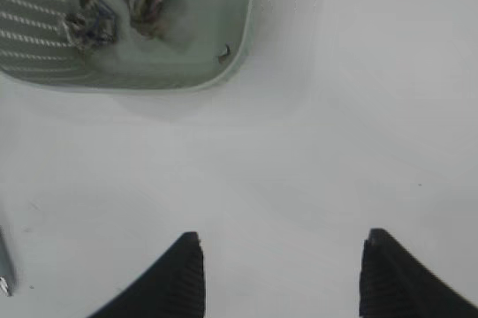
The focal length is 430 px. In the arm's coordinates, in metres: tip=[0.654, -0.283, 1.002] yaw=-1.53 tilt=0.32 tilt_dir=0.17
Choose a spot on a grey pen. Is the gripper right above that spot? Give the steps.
Grey pen: pixel (6, 269)
Where the gripper would land: (287, 155)
Error right in the image ~ -0.211 m
Error up in the image ~ -0.083 m
Image right, in the arm's axes = (cos(yaw), sin(yaw)) = (cos(-1.53), sin(-1.53)) = (0.041, -0.999)
Image up, in the arm's axes = (-sin(yaw), cos(yaw)) = (0.999, 0.041)
Move = error right * image right + error up * image up = -0.211 * (0.041, -0.999) + (-0.083) * (0.999, 0.041) = (-0.092, 0.207) m
Target = tip + move = (0.654, -0.283) + (-0.092, 0.207) = (0.562, -0.076) m
Length of the move = sqrt((-0.092)**2 + 0.207**2) = 0.227 m
Lined up (within 0.02 m)? 0.227 >= 0.02, so no
